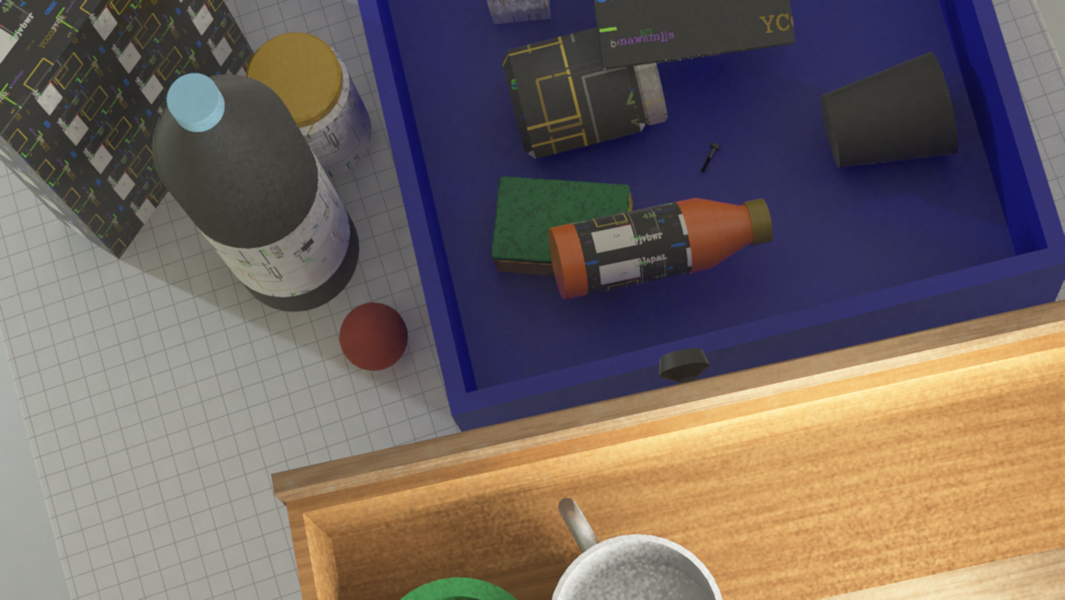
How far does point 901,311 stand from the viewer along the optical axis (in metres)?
1.495

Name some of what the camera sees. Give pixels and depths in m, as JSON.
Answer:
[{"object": "cup", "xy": [891, 116], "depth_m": 1.564}, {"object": "ball", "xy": [373, 336], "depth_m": 1.581}]

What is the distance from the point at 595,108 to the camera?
158.4 cm

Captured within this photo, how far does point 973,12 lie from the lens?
1.531 m

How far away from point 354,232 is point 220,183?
0.239m

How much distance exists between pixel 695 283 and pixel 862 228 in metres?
0.120

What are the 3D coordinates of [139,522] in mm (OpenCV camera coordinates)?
(-268, 152, 1610)

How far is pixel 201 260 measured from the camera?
1656mm

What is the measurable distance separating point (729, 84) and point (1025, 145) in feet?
0.782

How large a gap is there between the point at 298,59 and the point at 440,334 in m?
0.215

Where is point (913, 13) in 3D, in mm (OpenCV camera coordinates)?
(266, -200, 1649)

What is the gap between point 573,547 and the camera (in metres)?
1.318

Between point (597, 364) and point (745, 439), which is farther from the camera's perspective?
point (597, 364)

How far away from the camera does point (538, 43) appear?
1.608 m

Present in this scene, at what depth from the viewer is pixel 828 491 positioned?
1313 millimetres

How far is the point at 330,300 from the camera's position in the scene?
163.8 cm

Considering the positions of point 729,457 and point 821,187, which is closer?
point 729,457

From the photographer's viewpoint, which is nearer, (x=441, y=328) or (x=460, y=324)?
(x=441, y=328)
